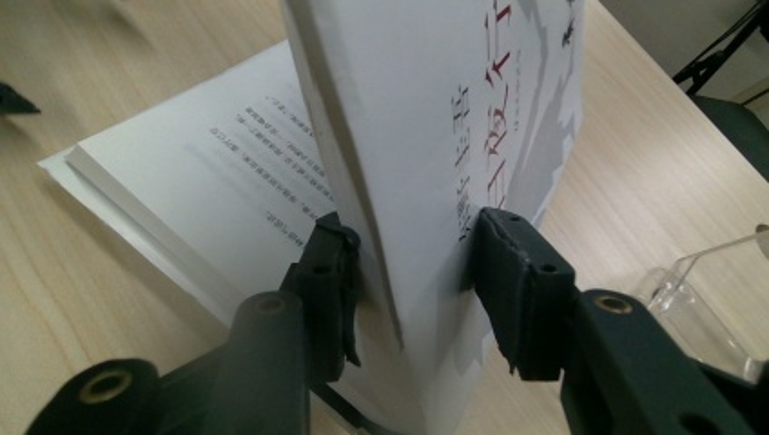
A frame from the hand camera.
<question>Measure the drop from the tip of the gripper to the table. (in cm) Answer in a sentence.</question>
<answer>I'd estimate 7 centimeters.</answer>
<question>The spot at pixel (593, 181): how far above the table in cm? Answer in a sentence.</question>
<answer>It's 0 centimeters up.</answer>
